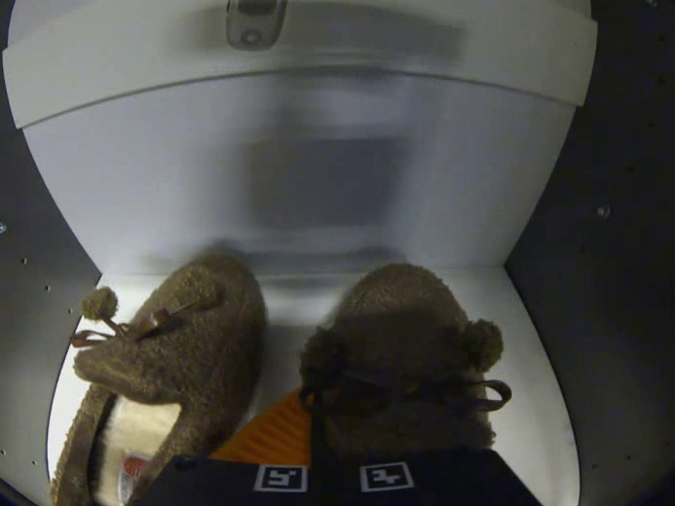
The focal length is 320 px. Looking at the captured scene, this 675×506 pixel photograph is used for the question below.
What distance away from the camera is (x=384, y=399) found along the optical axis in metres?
0.111

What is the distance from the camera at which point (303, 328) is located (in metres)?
0.208

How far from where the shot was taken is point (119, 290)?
220 mm

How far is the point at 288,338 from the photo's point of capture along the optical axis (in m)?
0.202

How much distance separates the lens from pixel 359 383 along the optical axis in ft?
0.392

